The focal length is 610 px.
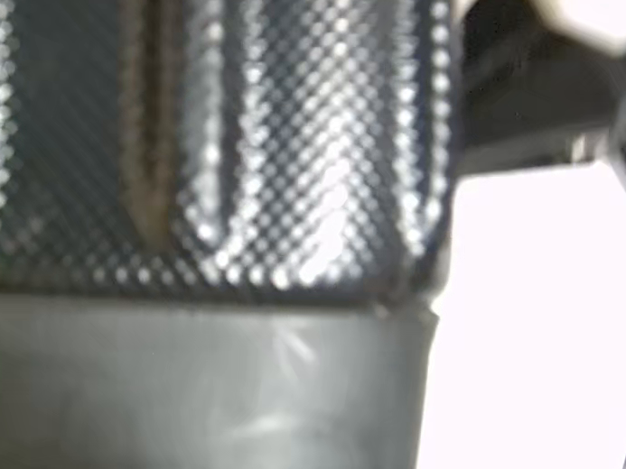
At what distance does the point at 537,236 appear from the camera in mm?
312

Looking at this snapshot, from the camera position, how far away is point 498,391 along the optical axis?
0.982 feet

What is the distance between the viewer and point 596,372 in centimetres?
31.4

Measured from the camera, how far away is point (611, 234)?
323 millimetres

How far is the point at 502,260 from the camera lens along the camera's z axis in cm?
30.6

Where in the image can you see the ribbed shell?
(60, 44)

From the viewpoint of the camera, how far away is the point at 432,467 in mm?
286

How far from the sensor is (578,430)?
0.31m

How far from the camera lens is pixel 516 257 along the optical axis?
1.012 feet

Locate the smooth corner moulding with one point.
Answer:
[60,445]
